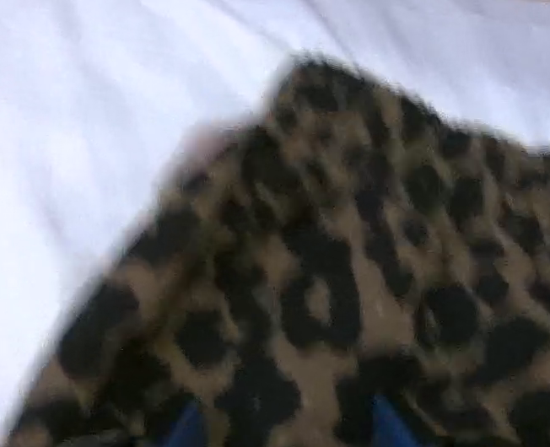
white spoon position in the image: not visible
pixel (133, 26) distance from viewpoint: 22.4 centimeters
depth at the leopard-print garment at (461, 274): 18.8 centimeters
